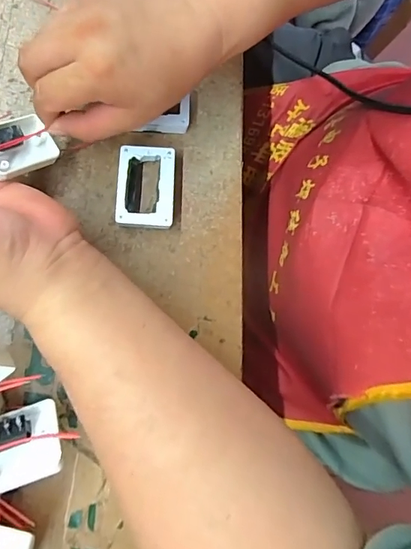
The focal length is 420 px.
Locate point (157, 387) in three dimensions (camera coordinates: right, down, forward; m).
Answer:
(-0.027, 0.053, 0.231)

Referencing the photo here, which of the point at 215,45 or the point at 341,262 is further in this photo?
the point at 341,262

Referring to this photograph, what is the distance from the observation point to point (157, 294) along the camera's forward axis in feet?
0.982

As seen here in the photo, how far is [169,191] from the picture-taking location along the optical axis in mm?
288

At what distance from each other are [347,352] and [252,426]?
0.082 meters

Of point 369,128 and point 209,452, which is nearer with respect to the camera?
point 209,452

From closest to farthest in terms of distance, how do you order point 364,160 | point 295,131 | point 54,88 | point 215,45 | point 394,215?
1. point 54,88
2. point 215,45
3. point 394,215
4. point 364,160
5. point 295,131

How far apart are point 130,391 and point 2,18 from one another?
296 millimetres

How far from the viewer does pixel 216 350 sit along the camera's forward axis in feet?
0.997

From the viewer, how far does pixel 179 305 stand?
0.990 feet

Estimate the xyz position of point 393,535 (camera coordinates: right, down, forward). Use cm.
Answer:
(8.0, 11.2, 24.7)

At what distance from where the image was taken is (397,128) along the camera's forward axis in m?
0.287

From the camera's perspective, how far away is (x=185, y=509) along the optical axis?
22.3 cm

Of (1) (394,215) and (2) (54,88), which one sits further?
(1) (394,215)

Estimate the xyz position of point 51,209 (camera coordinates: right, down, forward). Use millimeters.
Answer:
(-93, -39, 238)

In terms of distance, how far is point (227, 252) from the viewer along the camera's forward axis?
308mm

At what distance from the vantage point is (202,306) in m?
0.305

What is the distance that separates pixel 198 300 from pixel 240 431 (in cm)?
8.9

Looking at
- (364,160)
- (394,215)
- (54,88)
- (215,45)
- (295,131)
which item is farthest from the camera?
(295,131)

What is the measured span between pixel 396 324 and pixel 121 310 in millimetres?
150

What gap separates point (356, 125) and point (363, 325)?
16.1cm

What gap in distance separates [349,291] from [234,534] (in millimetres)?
147

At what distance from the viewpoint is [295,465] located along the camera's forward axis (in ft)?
0.822
